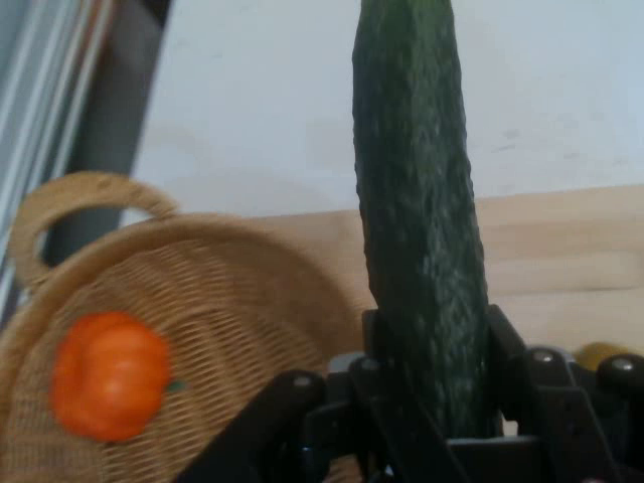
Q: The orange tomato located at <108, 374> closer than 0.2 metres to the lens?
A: No.
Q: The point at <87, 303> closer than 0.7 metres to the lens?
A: Yes.
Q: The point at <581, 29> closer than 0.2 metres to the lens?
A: No.
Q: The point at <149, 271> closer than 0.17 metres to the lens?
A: No.
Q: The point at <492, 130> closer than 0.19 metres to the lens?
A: No.
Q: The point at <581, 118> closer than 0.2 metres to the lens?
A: No.
